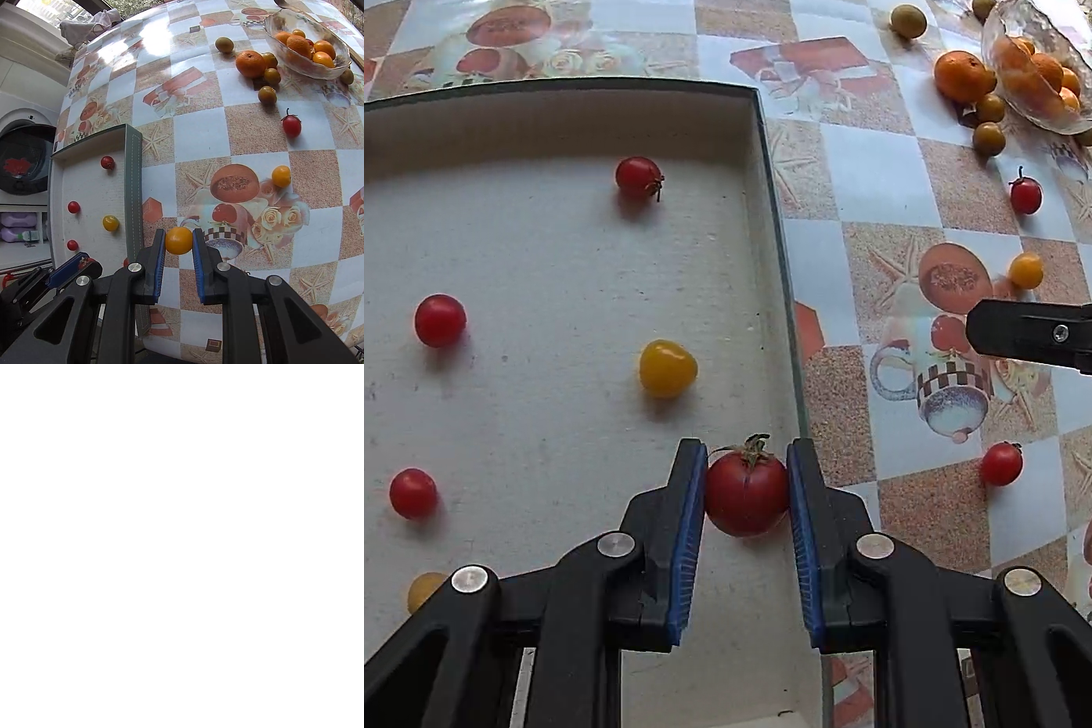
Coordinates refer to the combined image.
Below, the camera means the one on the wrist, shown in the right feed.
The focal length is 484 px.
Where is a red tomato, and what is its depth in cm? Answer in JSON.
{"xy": [747, 493], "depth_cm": 10.3}
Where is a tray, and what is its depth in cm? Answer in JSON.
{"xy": [771, 237], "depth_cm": 19.3}
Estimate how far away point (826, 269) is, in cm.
22.8
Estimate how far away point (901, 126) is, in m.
0.268
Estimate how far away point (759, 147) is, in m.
0.202
